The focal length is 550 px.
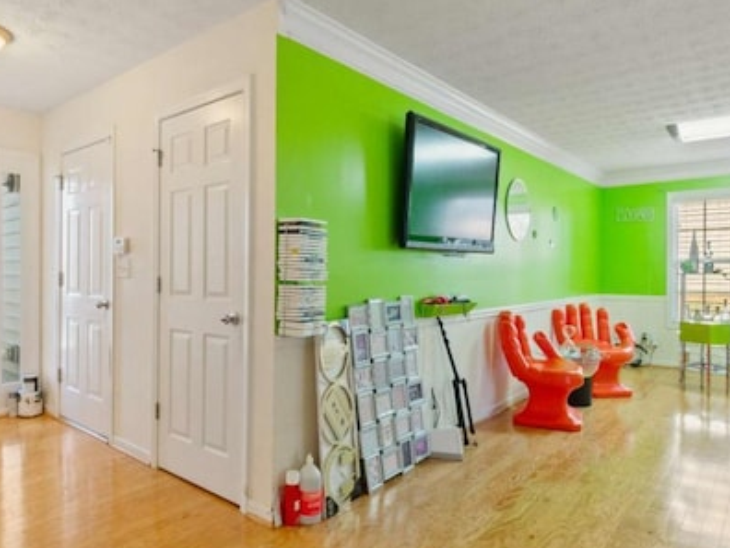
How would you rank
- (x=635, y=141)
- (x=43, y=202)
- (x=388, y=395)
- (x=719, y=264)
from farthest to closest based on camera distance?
(x=719, y=264), (x=635, y=141), (x=43, y=202), (x=388, y=395)

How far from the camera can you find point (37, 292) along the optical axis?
439 cm

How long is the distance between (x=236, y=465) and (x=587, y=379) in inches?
135

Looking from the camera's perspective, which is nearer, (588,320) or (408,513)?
(408,513)

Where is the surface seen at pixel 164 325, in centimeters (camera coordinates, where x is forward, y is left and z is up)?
(323, 119, -31)

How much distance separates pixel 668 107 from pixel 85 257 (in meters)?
4.58

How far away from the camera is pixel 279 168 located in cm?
268

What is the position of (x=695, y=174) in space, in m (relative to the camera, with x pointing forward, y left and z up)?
(6.67, -3.83, 1.16)

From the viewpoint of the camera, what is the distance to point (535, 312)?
548 cm

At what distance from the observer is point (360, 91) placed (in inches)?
125

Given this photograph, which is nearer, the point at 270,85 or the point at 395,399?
the point at 270,85

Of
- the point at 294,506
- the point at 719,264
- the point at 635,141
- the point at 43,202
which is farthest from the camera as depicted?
the point at 719,264

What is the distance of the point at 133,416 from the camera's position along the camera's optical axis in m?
3.46

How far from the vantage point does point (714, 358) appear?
651cm

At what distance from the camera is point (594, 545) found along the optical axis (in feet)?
8.57

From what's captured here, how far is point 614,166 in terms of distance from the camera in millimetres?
6878

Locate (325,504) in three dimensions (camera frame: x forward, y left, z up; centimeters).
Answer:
(277, 20, -114)

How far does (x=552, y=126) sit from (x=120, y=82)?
3.54 meters

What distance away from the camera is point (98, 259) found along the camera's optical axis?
379cm

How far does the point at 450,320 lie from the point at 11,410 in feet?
11.5

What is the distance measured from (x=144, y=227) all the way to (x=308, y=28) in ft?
5.15

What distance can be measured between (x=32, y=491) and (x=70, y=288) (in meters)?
1.64

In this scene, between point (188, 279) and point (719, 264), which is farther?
point (719, 264)
